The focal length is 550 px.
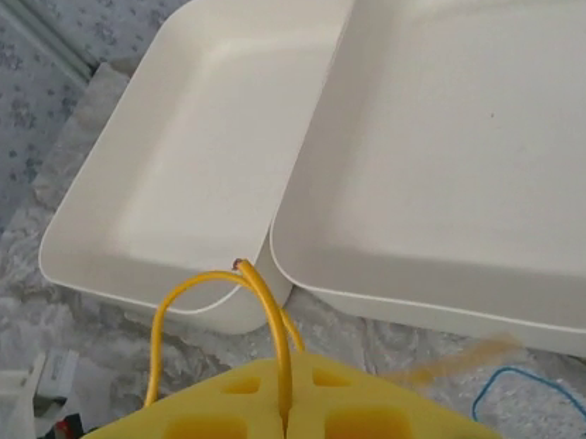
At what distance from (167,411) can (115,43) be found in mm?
824

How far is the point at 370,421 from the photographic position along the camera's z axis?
0.243 ft

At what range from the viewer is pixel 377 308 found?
368mm

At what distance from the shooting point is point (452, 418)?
7.2 centimetres

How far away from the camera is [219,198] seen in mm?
555

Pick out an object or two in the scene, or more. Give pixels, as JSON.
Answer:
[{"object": "orange cable", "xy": [284, 355]}]

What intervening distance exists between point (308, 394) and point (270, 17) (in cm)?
58.9

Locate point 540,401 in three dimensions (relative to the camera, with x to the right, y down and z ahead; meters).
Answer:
(0.150, 0.110, 0.347)

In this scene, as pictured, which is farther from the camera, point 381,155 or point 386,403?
point 381,155

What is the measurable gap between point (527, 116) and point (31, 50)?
0.702 m

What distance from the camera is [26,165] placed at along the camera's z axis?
2.631 feet

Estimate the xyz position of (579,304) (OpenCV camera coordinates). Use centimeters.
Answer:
(18.1, 5.3, 35.7)

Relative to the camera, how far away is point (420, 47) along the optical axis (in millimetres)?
528

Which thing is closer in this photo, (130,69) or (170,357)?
(170,357)

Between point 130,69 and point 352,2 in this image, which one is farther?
point 130,69

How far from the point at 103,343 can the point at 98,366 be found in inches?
0.85

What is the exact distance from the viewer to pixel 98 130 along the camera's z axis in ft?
2.389

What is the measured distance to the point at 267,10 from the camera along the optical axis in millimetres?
599
